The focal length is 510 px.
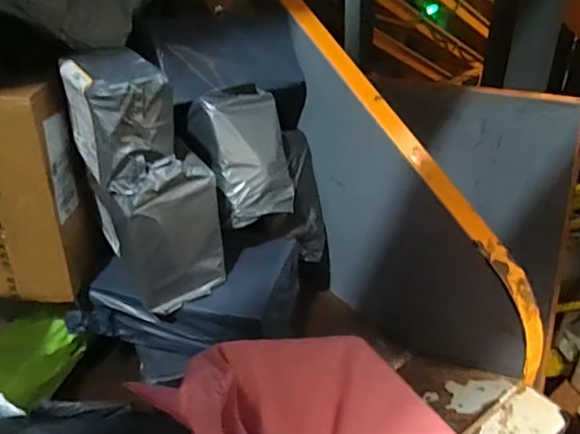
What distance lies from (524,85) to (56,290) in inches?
47.90

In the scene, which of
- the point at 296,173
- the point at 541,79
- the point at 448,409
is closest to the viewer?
the point at 448,409

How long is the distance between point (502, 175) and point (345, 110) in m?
0.811

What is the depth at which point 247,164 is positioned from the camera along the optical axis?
2.215 feet

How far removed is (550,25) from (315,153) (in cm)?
78.6

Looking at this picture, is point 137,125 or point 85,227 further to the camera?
point 85,227

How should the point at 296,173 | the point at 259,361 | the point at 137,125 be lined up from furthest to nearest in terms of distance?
1. the point at 296,173
2. the point at 137,125
3. the point at 259,361

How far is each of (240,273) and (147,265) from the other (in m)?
0.143

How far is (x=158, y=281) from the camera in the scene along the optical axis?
61.7cm

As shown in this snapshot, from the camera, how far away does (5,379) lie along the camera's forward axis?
695 millimetres

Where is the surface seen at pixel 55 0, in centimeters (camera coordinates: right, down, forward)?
(-31.9, -29.5, 68.8)

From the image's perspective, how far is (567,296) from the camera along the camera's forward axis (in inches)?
60.78

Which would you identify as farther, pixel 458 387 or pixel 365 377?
pixel 458 387

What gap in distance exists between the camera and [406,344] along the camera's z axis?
2.723 ft

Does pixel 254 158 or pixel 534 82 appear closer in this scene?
pixel 254 158

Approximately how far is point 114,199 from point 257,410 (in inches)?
11.59

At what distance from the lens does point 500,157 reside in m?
1.406

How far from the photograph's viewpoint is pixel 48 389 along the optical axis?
74.2 centimetres

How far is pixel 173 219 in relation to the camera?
0.584m

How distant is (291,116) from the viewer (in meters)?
0.833

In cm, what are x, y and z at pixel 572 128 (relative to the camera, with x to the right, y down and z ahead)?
(66.3, -20.7, 124.5)

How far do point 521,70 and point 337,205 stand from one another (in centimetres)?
77.8

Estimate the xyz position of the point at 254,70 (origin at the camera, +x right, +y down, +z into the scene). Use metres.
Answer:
(-0.053, -0.214, 0.753)
